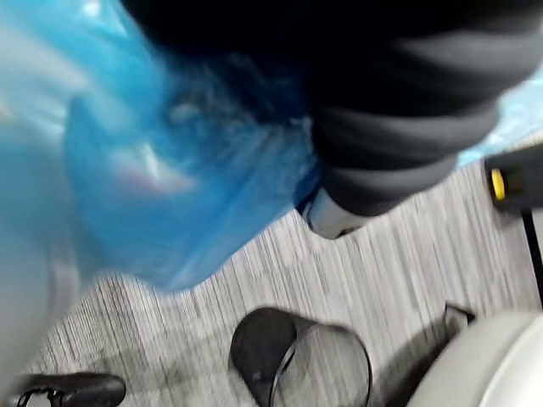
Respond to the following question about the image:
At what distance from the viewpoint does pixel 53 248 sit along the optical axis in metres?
0.08

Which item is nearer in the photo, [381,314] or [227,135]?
[227,135]

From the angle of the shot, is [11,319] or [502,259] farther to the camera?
[502,259]

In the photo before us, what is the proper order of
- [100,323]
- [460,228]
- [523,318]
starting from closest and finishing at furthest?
[100,323]
[523,318]
[460,228]

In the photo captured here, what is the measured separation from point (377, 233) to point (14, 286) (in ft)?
3.06

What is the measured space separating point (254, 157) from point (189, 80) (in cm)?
2.4

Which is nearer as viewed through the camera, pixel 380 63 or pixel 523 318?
pixel 380 63

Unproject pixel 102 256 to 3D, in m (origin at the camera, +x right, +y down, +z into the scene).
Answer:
(-0.059, 0.016, 0.085)

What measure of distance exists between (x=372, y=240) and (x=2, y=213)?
911 millimetres

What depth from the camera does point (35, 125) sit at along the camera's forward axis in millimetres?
69

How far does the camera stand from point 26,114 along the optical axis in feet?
0.22

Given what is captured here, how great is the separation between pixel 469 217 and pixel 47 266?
1536 mm

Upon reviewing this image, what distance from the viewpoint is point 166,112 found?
0.07 m

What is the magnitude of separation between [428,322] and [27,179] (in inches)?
47.60

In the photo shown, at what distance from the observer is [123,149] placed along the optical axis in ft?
0.23

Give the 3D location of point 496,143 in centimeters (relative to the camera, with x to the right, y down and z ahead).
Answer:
(7.1, -2.1, 8.4)

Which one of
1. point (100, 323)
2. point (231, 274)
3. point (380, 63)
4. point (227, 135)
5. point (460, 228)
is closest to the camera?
point (380, 63)

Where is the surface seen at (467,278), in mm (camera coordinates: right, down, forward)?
(855, 316, 1178)

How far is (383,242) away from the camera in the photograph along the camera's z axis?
0.92 metres

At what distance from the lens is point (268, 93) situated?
0.07 meters

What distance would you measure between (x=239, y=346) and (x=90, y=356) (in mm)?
288

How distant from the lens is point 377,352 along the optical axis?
84.2 centimetres

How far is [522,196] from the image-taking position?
1165mm
